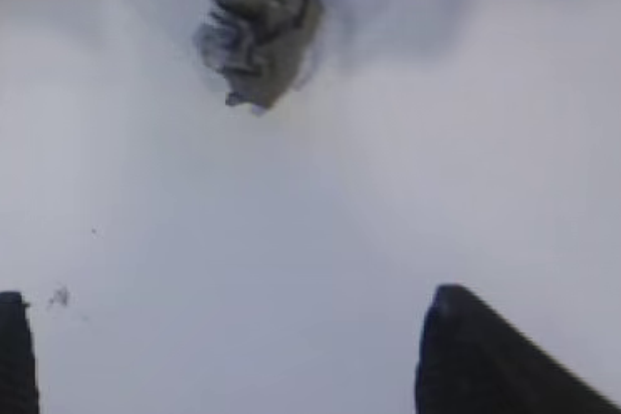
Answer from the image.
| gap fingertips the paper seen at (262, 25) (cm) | 7.0 |
